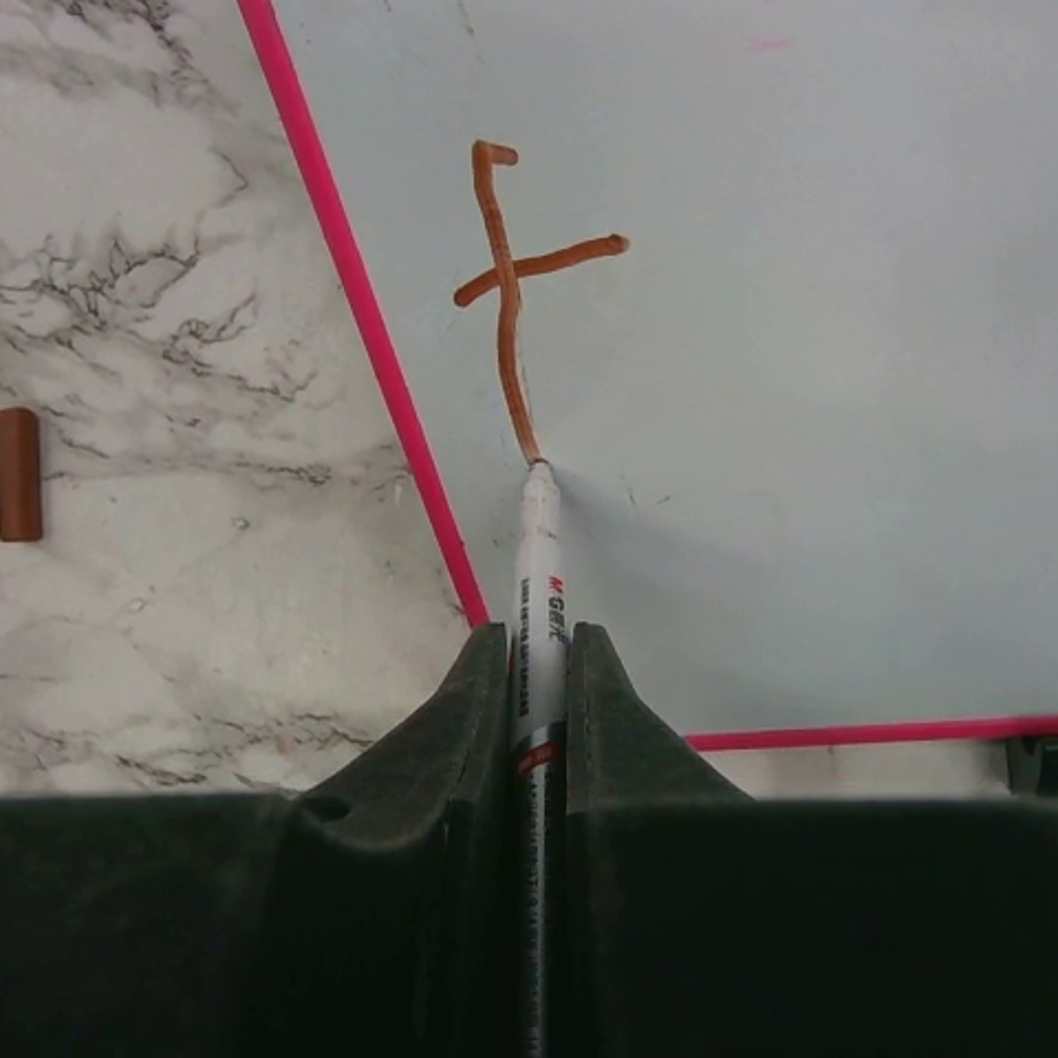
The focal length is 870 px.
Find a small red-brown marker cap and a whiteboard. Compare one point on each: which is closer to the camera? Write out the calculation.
Small red-brown marker cap: at (14, 424), depth ≈ 26.8 cm
Whiteboard: at (911, 419), depth ≈ 16.7 cm
Comparison: 16.7 < 26.8
Closer to the camera: whiteboard
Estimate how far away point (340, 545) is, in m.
0.259
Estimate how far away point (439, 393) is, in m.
0.175
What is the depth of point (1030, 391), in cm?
16.2
